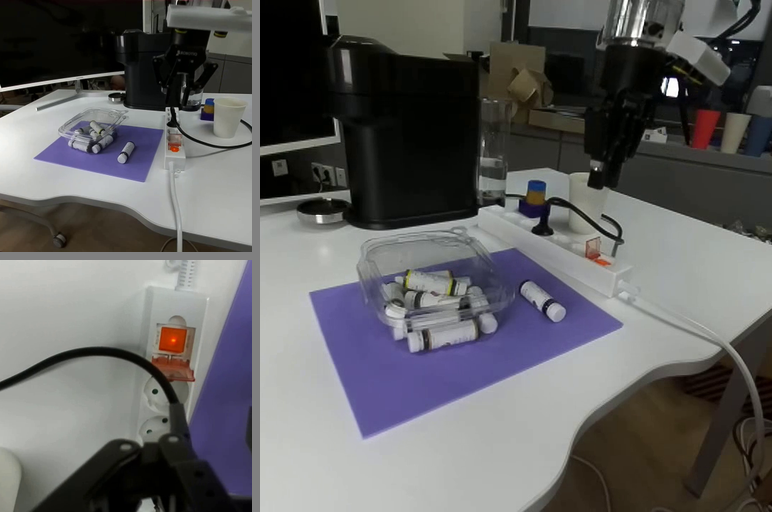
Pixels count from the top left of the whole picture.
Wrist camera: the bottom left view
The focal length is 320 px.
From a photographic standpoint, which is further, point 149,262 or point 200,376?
point 200,376

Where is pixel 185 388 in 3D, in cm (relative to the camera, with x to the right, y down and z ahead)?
(5.3, 0.2, 28.5)

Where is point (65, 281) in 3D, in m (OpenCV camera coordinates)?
(-0.051, -0.089, 0.282)

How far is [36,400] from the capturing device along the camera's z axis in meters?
0.321

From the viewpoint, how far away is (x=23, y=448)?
340 millimetres

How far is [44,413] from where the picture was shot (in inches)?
12.85

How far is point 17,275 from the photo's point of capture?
280 millimetres

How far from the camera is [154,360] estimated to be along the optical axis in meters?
0.273

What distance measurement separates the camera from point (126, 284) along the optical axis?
0.930 ft

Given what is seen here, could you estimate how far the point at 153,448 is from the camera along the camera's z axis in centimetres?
12.9

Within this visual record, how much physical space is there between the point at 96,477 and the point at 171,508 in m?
0.028

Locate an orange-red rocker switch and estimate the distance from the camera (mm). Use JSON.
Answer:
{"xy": [173, 339], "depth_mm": 267}

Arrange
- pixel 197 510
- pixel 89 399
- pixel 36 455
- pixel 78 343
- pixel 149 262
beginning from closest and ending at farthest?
pixel 197 510 < pixel 149 262 < pixel 78 343 < pixel 89 399 < pixel 36 455

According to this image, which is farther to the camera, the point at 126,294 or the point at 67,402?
the point at 67,402

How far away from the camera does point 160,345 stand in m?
0.269

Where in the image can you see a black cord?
[102,351]

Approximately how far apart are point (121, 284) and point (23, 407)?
151mm

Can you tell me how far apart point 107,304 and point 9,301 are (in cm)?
8.2

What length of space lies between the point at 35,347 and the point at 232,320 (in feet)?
0.602
